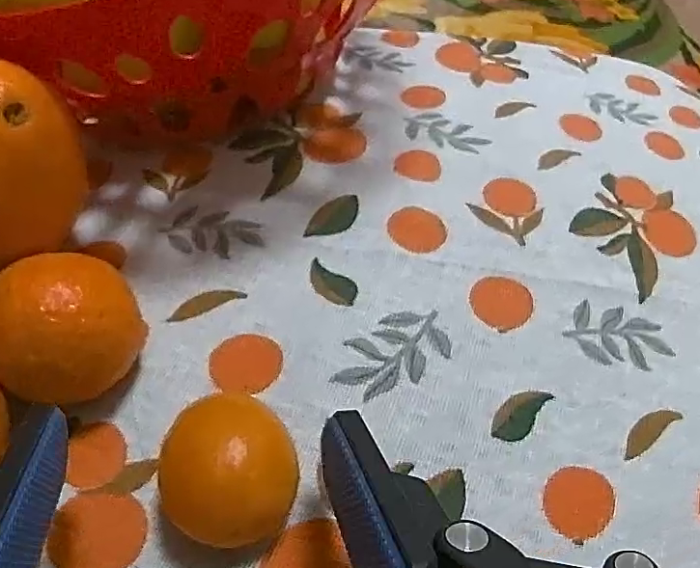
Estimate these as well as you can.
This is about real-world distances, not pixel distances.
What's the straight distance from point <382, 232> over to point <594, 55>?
18.8 centimetres.

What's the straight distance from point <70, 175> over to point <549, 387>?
15.0 centimetres.

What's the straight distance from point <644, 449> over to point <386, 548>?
10.1 centimetres.

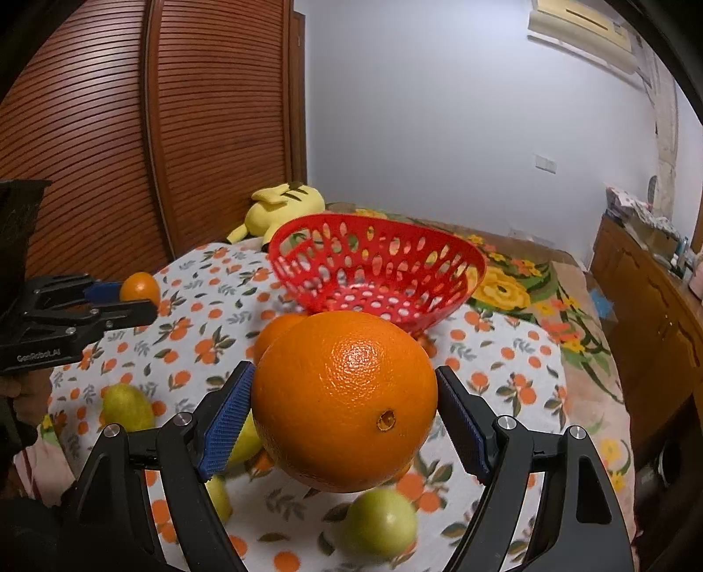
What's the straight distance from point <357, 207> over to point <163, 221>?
102.5 centimetres.

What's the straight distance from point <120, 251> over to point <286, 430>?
90.9 centimetres.

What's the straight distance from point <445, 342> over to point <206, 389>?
28.3 centimetres.

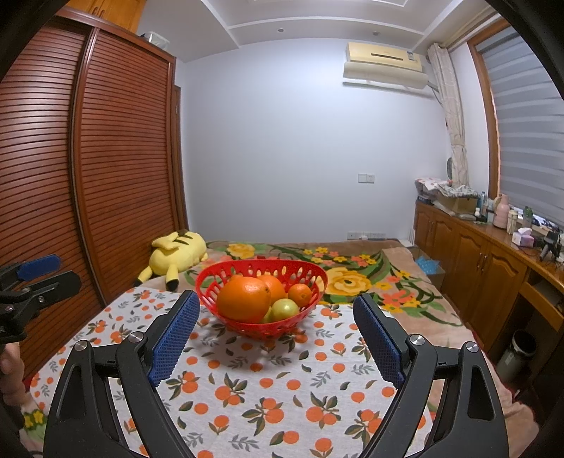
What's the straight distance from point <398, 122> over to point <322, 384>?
231.0 centimetres.

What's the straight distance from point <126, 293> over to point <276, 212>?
184.6 centimetres.

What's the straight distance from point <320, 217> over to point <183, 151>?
168.0 centimetres.

